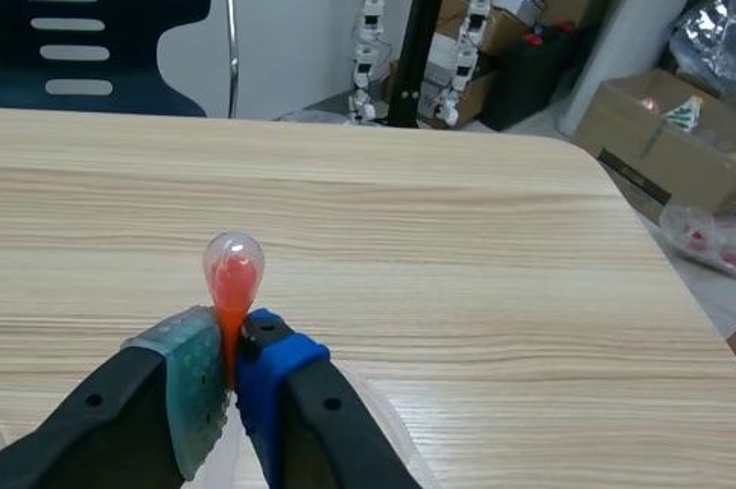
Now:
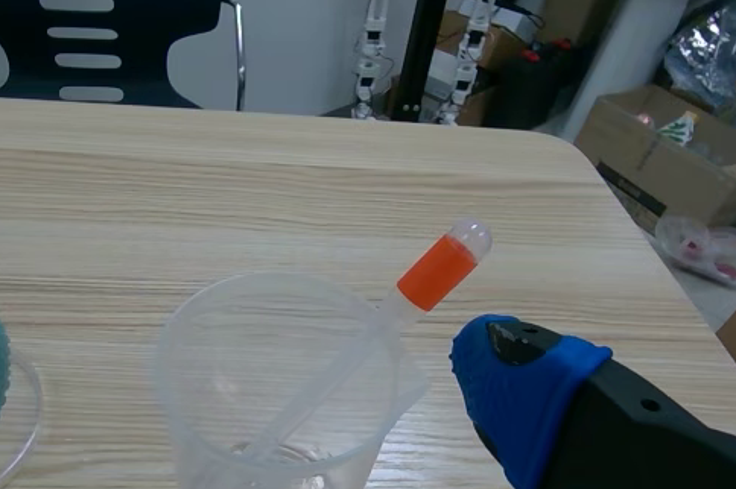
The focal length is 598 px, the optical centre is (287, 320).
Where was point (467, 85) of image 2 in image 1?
[468, 71]
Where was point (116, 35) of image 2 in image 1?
[103, 26]
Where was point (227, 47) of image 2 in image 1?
[219, 38]
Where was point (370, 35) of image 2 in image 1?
[367, 20]
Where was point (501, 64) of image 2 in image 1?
[502, 48]
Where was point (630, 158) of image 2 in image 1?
[634, 145]
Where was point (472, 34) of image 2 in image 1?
[472, 17]
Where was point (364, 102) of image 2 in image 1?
[361, 89]
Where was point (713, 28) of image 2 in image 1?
[721, 9]
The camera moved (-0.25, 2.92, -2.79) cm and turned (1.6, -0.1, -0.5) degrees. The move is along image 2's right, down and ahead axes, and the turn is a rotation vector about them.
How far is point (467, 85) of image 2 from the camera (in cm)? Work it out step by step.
Match in image 1: (468, 71)
Lens distortion: small
With the camera's turn undone = (468, 71) rotated by (-1.6, 0.1, 0.5) degrees = (469, 92)
Shift in y = 92 - 85 = 7 px, too small to triangulate
Estimated depth ≈ 175.0 cm
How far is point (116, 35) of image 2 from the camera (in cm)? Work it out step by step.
Match in image 1: (103, 26)
Lens distortion: small
With the camera's turn undone = (103, 26) rotated by (-1.6, 0.1, 0.5) degrees = (109, 45)
Shift in y = 45 - 35 = 10 px
Pixels from centre = 45 - 320 = -275 px
Depth = (focal length · move down - pixels from centre · move ahead) / shift = (598 · 2.92 - (-275) · (-2.79)) / 10 = (1746.16 - 767.25) / 10 = 978.91 / 10 = 97.9 cm
